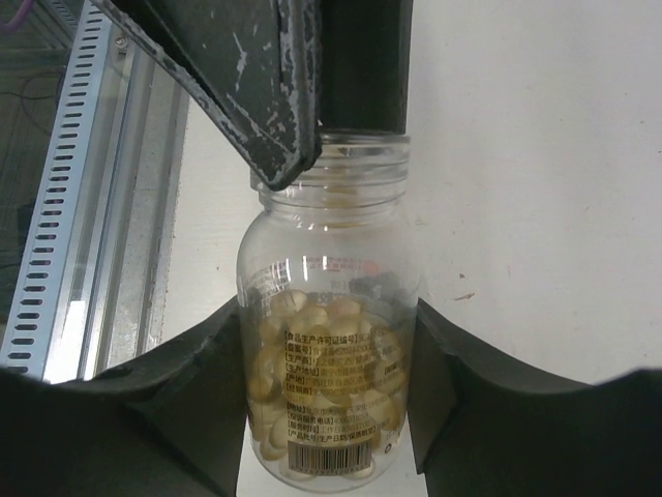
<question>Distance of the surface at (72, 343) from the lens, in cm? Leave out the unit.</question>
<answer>31.3</answer>
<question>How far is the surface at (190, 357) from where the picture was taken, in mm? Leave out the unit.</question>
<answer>86</answer>
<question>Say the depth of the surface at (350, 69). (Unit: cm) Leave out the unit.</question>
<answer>9.2</answer>
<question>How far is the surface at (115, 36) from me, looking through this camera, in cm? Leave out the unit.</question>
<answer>40.0</answer>
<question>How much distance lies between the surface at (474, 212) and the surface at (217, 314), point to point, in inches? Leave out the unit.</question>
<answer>10.1</answer>
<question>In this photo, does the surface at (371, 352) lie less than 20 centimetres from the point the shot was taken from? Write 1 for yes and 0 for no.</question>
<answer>1</answer>
